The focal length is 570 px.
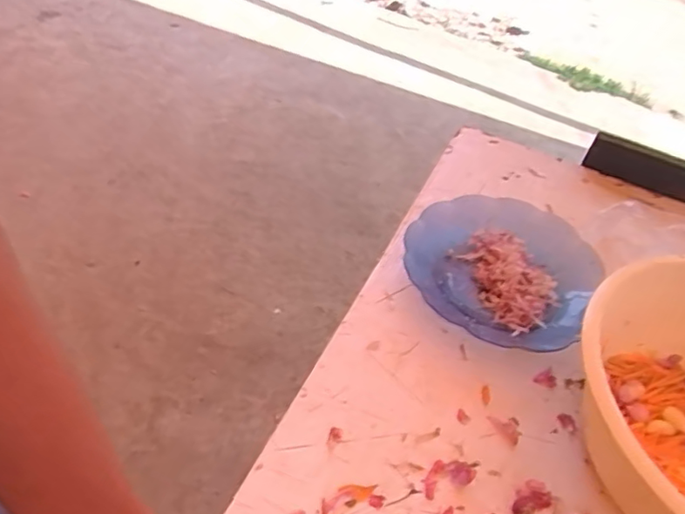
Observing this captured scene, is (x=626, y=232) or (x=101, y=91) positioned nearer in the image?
(x=626, y=232)

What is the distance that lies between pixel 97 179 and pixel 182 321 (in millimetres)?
656

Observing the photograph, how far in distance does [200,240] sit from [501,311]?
1212 millimetres

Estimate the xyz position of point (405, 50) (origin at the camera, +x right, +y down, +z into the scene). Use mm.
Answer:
(290, -949, 2598)

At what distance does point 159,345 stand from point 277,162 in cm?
80.6

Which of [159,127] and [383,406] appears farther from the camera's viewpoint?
[159,127]

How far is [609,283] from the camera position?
16.98 inches

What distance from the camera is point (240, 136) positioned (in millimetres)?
2007

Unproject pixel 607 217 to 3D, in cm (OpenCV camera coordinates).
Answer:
(27.1, -4.1, 58.0)

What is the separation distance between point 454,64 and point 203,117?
52.56 inches

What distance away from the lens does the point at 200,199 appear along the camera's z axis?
1.708 meters

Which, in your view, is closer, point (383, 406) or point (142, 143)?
point (383, 406)

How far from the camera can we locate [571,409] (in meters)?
0.455

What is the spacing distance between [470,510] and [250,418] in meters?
0.906

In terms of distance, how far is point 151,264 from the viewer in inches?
59.04

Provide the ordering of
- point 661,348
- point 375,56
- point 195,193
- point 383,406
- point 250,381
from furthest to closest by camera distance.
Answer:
point 375,56 → point 195,193 → point 250,381 → point 661,348 → point 383,406

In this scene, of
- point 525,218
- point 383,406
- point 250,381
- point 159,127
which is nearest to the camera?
point 383,406

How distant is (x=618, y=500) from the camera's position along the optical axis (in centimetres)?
40.6

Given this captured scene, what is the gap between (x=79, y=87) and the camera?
2.052 meters

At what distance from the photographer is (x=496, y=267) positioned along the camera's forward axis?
1.747ft

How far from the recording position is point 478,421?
438 millimetres

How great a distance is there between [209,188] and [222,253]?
0.878ft

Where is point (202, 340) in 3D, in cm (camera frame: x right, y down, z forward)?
(-33.5, 19.9, 135.6)
